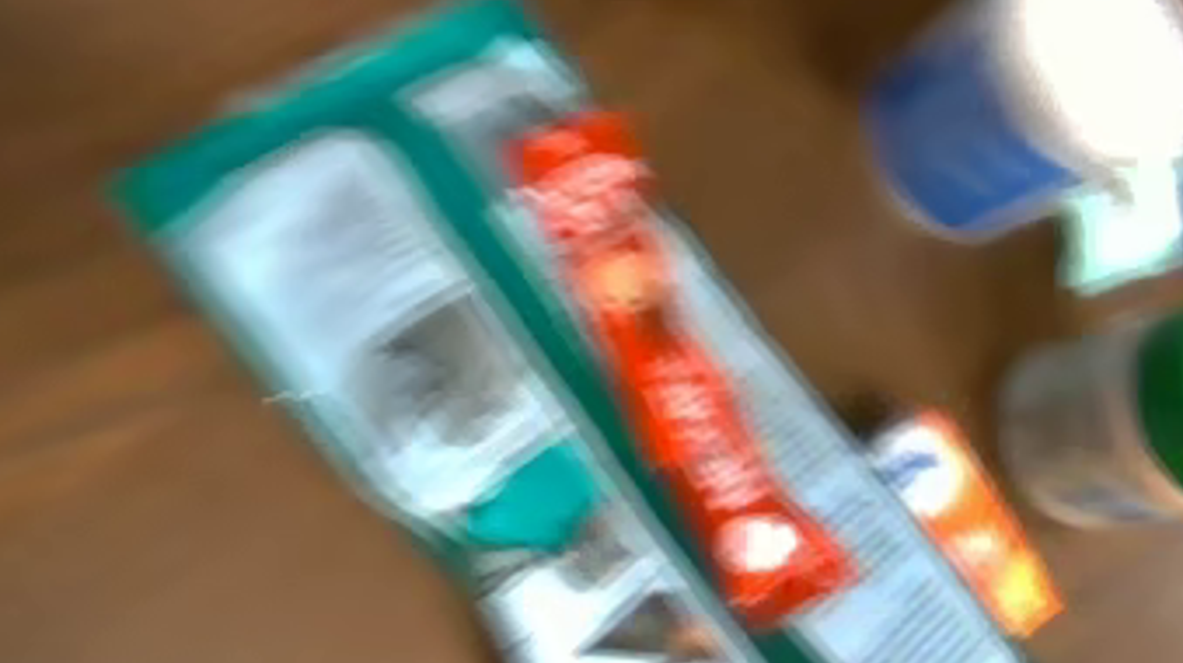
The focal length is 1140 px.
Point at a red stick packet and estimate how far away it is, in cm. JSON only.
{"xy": [581, 176], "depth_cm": 32.9}
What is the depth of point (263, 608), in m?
0.296
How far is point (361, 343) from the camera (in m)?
0.295
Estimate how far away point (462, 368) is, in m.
0.299
